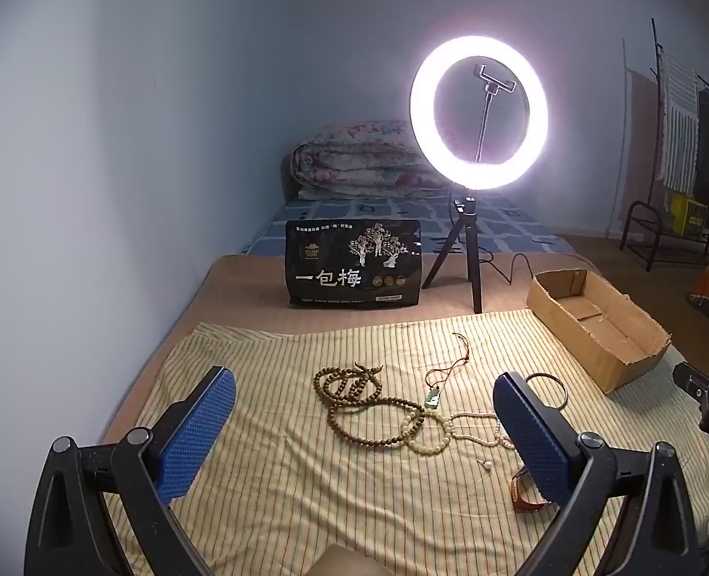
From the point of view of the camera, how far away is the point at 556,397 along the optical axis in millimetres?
340

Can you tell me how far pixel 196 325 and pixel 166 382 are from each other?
14.6 centimetres

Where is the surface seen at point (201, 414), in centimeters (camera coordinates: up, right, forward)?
(-3.9, -4.7, 8.2)

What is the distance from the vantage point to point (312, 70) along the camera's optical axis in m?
1.347

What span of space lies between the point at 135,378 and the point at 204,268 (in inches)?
12.43

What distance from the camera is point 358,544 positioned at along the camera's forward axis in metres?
0.215

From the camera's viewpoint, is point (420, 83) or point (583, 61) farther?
point (583, 61)

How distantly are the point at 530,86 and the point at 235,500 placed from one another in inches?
27.91

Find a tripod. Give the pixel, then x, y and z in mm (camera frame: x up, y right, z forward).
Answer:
(472,250), at (66, 209, 524)

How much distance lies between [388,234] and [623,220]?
232.8cm

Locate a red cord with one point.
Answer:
(465,357)

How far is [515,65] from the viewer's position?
0.359m

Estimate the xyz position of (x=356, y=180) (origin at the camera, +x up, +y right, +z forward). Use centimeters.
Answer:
(44.3, 0.7, 123.9)

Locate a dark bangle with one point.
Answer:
(557, 386)

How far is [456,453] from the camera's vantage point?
0.298m

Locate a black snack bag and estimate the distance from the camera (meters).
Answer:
[352,269], 0.538 meters

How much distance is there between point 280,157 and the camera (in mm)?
1183

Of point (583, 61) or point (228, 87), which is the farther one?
point (583, 61)

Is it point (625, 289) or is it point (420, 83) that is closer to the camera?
point (420, 83)

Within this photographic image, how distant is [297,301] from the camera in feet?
1.850

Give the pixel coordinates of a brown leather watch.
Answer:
[527,494]

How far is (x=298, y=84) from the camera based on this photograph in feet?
4.529

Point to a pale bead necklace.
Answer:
[461,427]
